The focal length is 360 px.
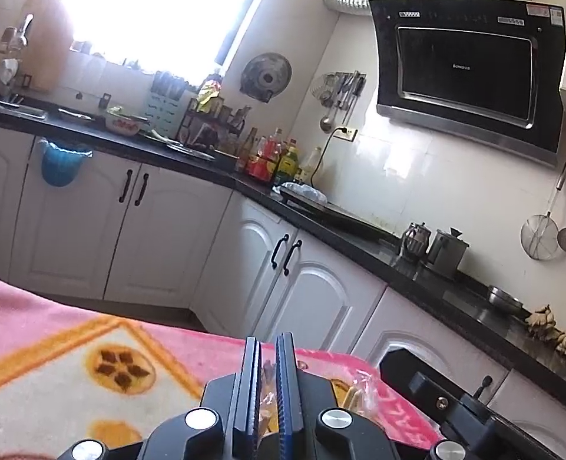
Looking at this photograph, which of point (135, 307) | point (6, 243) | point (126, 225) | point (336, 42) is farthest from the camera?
point (336, 42)

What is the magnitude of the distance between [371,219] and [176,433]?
5.395 feet

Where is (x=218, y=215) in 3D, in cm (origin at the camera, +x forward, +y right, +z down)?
(150.8, -27.0, -6.4)

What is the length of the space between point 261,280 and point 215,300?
0.306 metres

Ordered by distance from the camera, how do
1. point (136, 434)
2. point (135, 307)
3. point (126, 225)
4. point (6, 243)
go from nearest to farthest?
point (136, 434)
point (6, 243)
point (126, 225)
point (135, 307)

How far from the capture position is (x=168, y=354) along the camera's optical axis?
462 millimetres

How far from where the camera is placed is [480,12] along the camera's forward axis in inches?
39.85

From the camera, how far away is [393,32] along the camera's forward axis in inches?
55.40

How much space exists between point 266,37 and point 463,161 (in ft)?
4.226

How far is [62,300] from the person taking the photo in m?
1.236

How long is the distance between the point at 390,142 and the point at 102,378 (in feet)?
5.303

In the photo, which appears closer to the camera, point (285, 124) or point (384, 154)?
point (384, 154)

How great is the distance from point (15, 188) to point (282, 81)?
1.544 m

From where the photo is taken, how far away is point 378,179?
1.679 metres

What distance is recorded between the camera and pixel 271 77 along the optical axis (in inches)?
77.37

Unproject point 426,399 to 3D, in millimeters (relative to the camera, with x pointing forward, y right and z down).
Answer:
(139, 64, 73)

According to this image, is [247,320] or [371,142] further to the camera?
[371,142]

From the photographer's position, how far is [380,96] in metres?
1.626

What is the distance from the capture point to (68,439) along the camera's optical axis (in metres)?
0.252

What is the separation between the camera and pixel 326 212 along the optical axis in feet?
3.948

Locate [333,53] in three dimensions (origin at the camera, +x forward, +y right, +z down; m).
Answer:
(2.085, 0.326, -1.116)

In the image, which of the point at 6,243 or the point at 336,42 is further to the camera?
the point at 336,42

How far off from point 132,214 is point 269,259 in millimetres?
543
